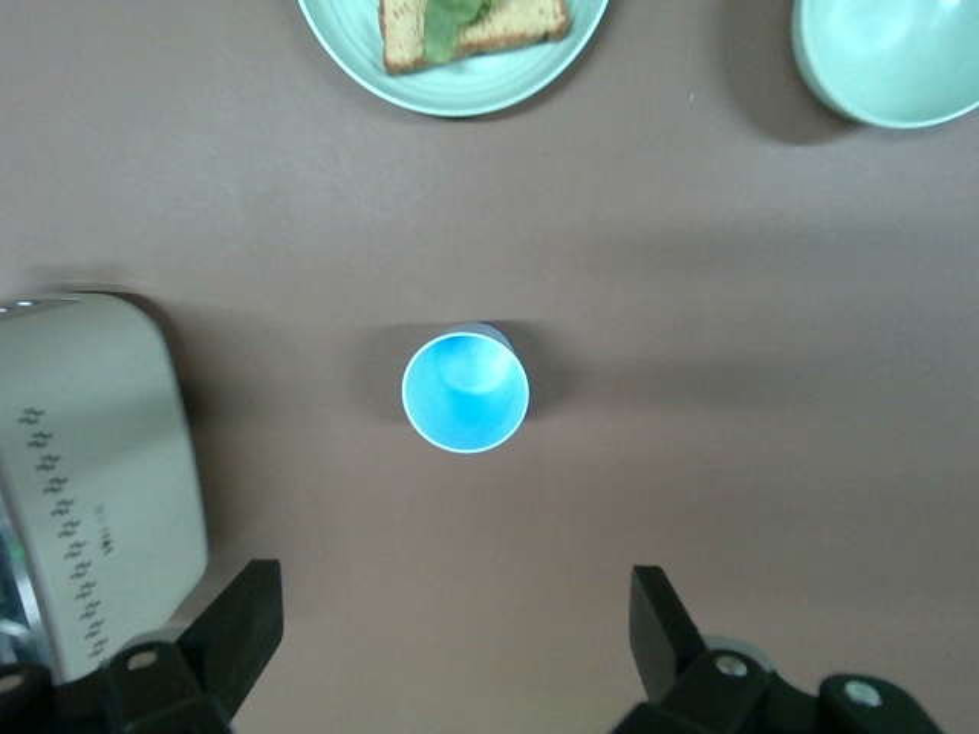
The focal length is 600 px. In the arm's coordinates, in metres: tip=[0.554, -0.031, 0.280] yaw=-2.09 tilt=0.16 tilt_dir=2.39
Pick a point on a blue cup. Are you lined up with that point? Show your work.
Blue cup: pixel (464, 386)
Going straight down, the gripper lands at: (493, 366)
Error right in the image ~ -0.022 m
Error up in the image ~ -0.015 m
Image right, in the arm's axes = (cos(yaw), sin(yaw)) = (cos(-2.09), sin(-2.09)) = (-0.496, -0.868)
Image up, in the arm's axes = (-sin(yaw), cos(yaw)) = (0.868, -0.496)
Move = error right * image right + error up * image up = -0.022 * (-0.496, -0.868) + (-0.015) * (0.868, -0.496) = (-0.002, 0.027) m
New position = tip + move = (0.554, -0.031) + (-0.002, 0.027) = (0.552, -0.004) m
Length of the move = sqrt((-0.002)**2 + 0.027**2) = 0.027 m
Lined up (within 0.02 m)? 0.027 >= 0.02, so no
